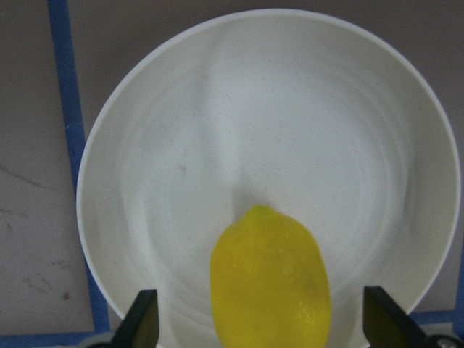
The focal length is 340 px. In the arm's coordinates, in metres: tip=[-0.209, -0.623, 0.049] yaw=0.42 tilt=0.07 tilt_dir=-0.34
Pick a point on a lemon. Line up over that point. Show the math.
Lemon: at (271, 293)
Going straight down, the gripper lands at: (258, 295)
Offset right in the image ≈ 0.005 m
Offset up in the image ≈ 0.008 m
Image right, in the arm's axes = (cos(yaw), sin(yaw)) = (cos(0.42), sin(0.42)) = (0.913, 0.408)
Image up, in the arm's axes = (-sin(yaw), cos(yaw)) = (-0.408, 0.913)
Move = offset right × image right + offset up × image up = 0.005 × (0.913, 0.408) + 0.008 × (-0.408, 0.913) = (0.001, 0.009) m
New position = tip + move = (-0.209, -0.623) + (0.001, 0.009) = (-0.208, -0.614) m
Distance to move = √(0.001² + 0.009²) = 0.009 m
Lined up to begin with (within 0.02 m)? 0.009 < 0.02, so yes
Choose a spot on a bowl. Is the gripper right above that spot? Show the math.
Bowl: at (287, 110)
Going straight down, the gripper lands at: (258, 295)
Offset right in the image ≈ 0.023 m
Offset up in the image ≈ 0.087 m
Image right, in the arm's axes = (cos(yaw), sin(yaw)) = (cos(0.42), sin(0.42)) = (0.913, 0.408)
Image up, in the arm's axes = (-sin(yaw), cos(yaw)) = (-0.408, 0.913)
Move = offset right × image right + offset up × image up = 0.023 × (0.913, 0.408) + 0.087 × (-0.408, 0.913) = (-0.014, 0.089) m
New position = tip + move = (-0.209, -0.623) + (-0.014, 0.089) = (-0.223, -0.534) m
Distance to move = √((-0.014)² + 0.089²) = 0.090 m
Lined up (within 0.02 m)? 0.090 ≥ 0.02, so no
